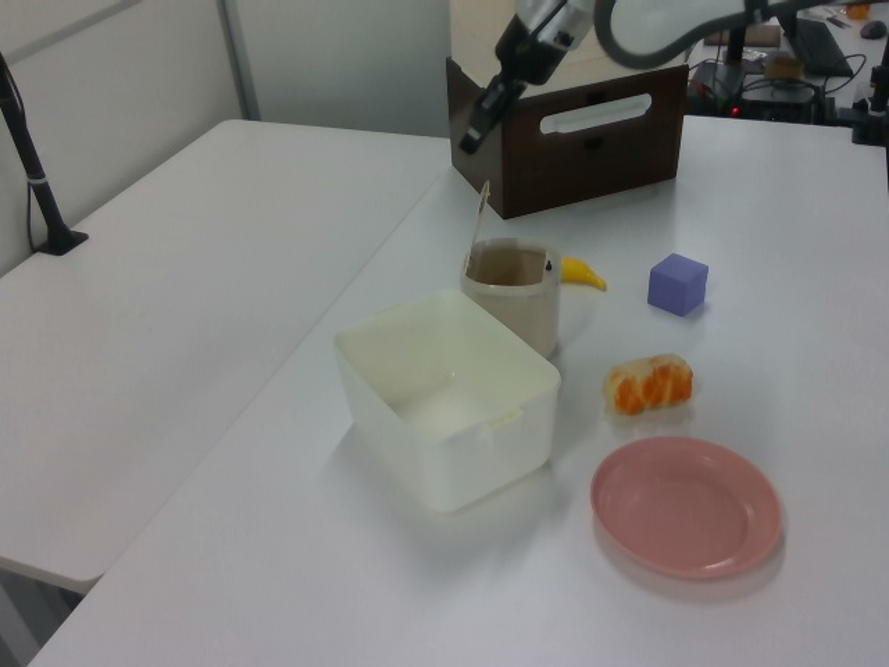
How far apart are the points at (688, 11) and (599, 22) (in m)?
0.088
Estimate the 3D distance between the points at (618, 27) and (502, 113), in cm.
23.2
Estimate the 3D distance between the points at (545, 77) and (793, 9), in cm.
29.0
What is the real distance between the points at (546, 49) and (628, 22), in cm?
16.5
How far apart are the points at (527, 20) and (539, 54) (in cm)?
4.1
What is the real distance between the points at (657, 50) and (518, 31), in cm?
19.5
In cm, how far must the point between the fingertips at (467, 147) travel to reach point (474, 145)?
1.6
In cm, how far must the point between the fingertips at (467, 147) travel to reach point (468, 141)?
1.9
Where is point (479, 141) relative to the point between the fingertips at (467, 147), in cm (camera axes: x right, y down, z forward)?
1.5, -0.5, -1.9
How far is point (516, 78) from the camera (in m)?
0.989
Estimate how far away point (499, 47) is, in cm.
99.2
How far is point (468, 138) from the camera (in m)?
1.075
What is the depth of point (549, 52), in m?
0.972
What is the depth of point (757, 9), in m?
0.799
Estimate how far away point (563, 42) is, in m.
0.947
